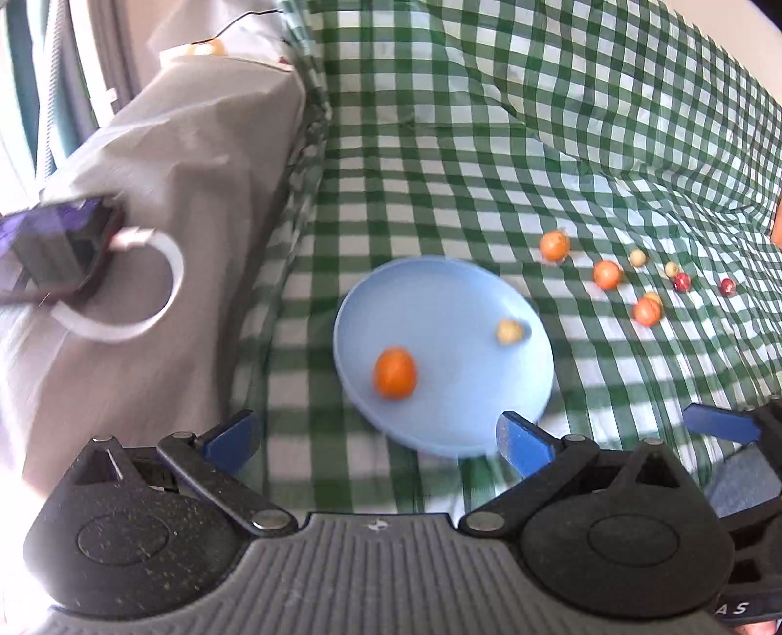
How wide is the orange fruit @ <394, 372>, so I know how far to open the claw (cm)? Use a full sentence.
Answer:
The estimated width of the orange fruit @ <394, 372> is 3.5 cm.
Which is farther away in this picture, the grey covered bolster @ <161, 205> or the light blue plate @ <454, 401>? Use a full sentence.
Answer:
Between the grey covered bolster @ <161, 205> and the light blue plate @ <454, 401>, the object deeper in the scene is the light blue plate.
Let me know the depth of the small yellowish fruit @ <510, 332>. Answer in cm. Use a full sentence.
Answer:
The range from the camera to the small yellowish fruit @ <510, 332> is 31.4 cm.
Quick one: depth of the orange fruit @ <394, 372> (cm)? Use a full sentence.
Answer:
Seen from the camera, the orange fruit @ <394, 372> lies at a depth of 27.2 cm.
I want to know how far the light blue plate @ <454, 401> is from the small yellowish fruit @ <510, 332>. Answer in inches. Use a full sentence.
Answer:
The estimated distance from the small yellowish fruit @ <510, 332> to the light blue plate @ <454, 401> is 3.3 in.
